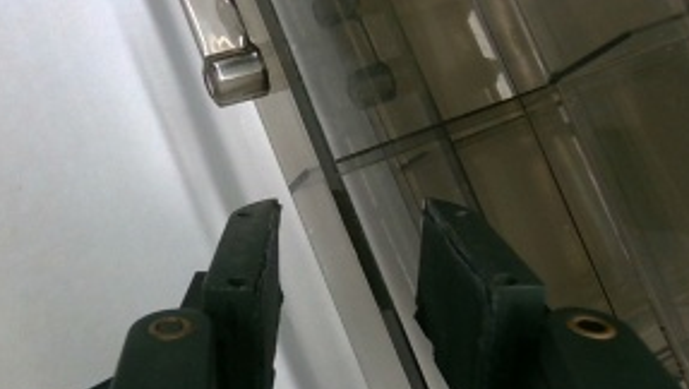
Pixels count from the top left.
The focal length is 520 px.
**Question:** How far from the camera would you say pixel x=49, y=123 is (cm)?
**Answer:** About 13.9 cm.

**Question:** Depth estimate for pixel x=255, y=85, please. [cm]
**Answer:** About 10.0 cm.

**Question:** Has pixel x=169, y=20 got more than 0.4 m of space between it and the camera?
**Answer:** No.

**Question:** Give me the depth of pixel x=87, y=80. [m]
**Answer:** About 0.144 m.

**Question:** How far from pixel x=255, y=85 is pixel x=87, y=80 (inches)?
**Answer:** About 2.8 in.

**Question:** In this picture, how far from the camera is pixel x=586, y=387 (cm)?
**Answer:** About 6.0 cm.

